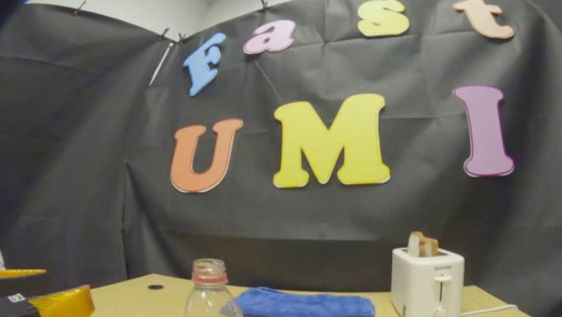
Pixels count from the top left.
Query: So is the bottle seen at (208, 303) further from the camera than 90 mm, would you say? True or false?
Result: true
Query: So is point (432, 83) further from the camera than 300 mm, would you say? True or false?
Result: true
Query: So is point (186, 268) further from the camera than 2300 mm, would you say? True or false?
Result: false
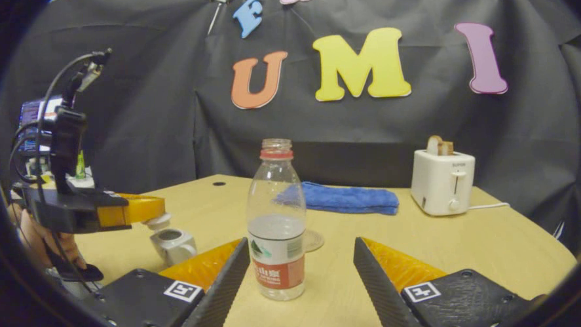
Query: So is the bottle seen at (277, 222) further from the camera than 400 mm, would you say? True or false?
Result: false
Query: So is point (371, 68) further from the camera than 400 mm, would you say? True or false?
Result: true
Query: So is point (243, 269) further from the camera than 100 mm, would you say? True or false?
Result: true
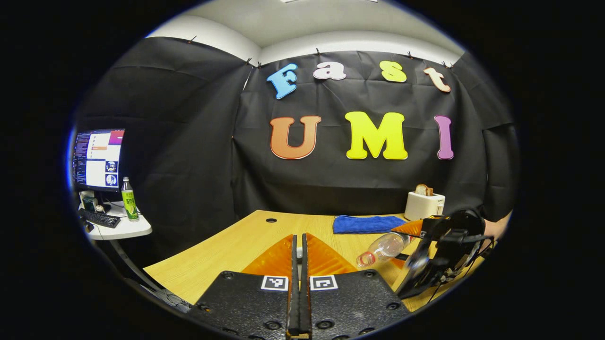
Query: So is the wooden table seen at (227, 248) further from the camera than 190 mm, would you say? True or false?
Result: true
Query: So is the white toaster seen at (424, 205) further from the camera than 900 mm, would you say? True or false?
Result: false
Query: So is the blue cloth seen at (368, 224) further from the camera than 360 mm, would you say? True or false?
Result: true
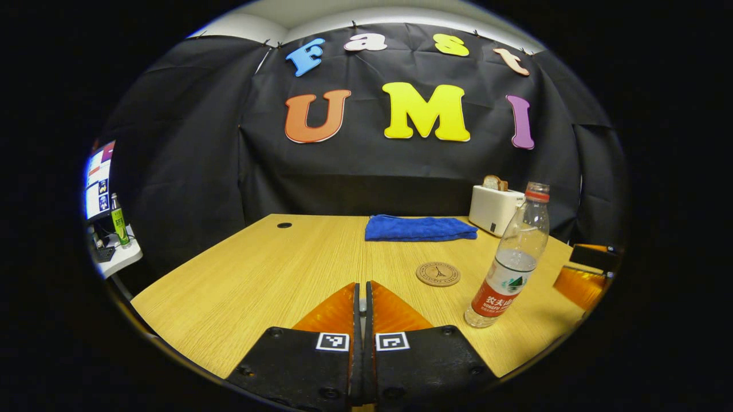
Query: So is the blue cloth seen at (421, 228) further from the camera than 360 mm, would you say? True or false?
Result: true
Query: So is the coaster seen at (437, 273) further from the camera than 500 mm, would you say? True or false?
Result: false
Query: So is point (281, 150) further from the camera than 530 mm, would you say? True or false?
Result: true
